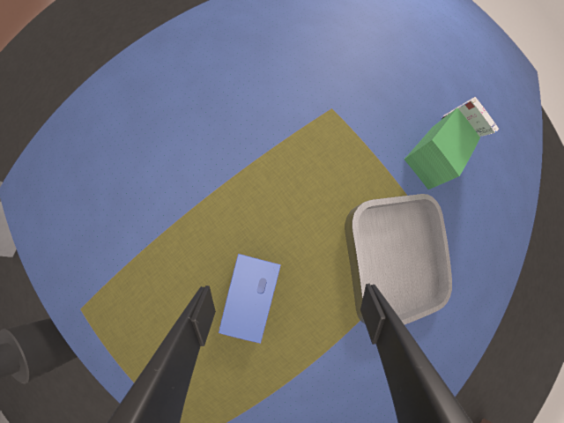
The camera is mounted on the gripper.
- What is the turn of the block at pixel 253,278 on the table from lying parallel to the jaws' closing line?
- approx. 75 deg
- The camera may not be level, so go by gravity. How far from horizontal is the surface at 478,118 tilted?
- approx. 62 deg
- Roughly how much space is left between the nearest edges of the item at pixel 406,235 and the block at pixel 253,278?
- approx. 0.077 m
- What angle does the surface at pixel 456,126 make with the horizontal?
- approx. 0 deg
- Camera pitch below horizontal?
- approx. 77 deg
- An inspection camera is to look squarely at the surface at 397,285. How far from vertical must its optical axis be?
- approx. 0 deg
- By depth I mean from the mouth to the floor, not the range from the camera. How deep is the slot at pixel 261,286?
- approx. 0.005 m
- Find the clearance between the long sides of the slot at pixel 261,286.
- approx. 0.007 m
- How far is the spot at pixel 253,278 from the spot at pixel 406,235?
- approx. 0.185 m
